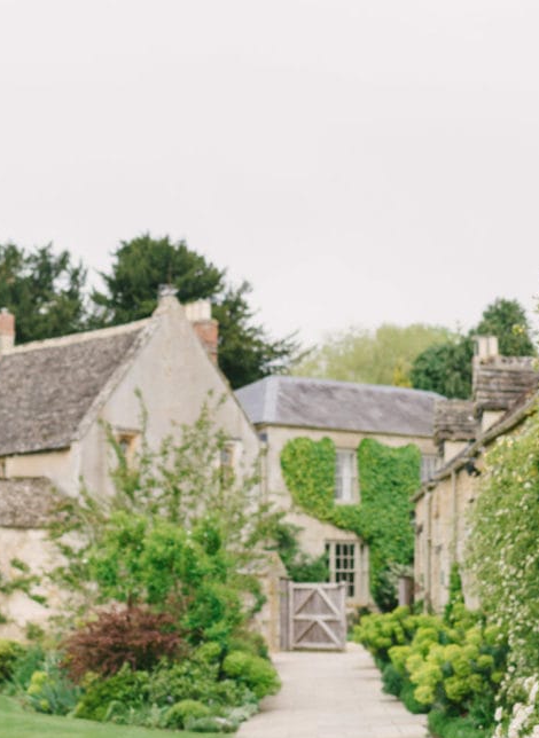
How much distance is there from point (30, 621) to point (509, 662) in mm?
14234

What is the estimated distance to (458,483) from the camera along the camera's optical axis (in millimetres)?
22101

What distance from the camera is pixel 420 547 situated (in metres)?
29.8

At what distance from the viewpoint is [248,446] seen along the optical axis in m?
33.6

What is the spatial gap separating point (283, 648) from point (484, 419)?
14.6 meters

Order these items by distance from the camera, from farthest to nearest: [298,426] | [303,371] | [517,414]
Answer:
[303,371]
[298,426]
[517,414]

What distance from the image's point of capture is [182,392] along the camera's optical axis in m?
32.3

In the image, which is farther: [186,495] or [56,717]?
[186,495]

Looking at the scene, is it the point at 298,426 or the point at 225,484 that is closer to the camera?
the point at 225,484

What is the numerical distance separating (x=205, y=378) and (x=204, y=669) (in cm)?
1580

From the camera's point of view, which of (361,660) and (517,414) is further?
(361,660)

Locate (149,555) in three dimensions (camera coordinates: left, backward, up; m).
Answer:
(1.71, -18.21, -2.66)

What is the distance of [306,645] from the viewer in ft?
107

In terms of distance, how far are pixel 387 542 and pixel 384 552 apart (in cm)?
33

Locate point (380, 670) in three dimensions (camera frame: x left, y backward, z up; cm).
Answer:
(-221, -2527, -603)

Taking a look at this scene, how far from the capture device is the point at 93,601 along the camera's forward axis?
21385mm

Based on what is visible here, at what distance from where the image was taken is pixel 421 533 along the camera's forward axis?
29141 mm

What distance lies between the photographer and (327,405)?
132 ft

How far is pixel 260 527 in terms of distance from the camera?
2261 cm

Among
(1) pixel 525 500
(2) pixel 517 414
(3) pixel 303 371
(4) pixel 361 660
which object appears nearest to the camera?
(1) pixel 525 500

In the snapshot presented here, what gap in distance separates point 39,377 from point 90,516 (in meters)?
11.9

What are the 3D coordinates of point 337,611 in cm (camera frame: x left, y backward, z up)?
(-176, -3281, -627)

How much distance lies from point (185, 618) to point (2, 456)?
13.7 m
